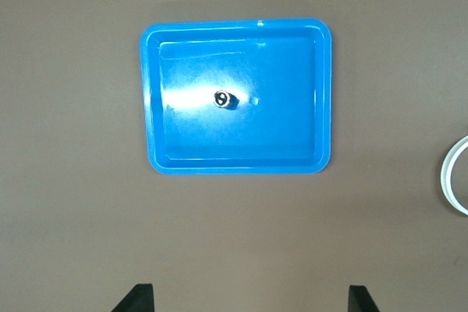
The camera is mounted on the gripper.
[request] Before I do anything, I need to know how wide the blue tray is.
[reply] Just about 13.1 in.
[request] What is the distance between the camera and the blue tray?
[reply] Maybe 23.9 in.
